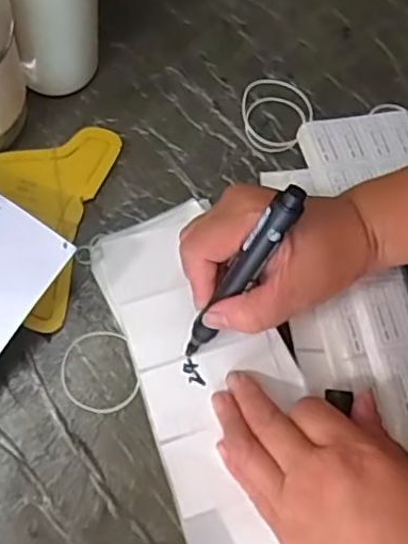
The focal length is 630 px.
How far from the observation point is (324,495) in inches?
12.94

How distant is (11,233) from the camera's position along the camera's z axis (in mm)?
358

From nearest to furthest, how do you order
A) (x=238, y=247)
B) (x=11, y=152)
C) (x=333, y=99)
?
1. (x=238, y=247)
2. (x=11, y=152)
3. (x=333, y=99)

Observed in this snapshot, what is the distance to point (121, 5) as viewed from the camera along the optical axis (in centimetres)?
47.1

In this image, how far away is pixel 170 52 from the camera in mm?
471

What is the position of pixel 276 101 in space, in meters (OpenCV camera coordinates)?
(0.055, -0.131, 0.474)

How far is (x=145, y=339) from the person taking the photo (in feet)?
1.313

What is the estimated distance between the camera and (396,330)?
0.416 meters

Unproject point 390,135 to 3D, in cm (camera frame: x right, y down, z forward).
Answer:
(13.6, -10.2, 47.0)

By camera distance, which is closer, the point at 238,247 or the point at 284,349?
the point at 238,247

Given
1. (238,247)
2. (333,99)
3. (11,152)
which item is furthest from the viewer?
(333,99)

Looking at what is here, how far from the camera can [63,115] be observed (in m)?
0.447

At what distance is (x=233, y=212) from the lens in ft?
1.136

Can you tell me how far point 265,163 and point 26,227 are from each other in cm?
18.9

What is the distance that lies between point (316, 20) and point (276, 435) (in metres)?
0.324

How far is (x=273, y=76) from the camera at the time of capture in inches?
18.80

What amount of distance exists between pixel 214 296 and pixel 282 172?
14.3 cm

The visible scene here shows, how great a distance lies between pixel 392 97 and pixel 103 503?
0.352 metres

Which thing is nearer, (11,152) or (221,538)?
(221,538)

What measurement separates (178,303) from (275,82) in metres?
0.194

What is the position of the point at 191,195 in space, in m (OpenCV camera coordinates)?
(-0.010, -0.056, 0.448)

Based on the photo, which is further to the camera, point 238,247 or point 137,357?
point 137,357

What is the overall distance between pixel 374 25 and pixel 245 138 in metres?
0.149
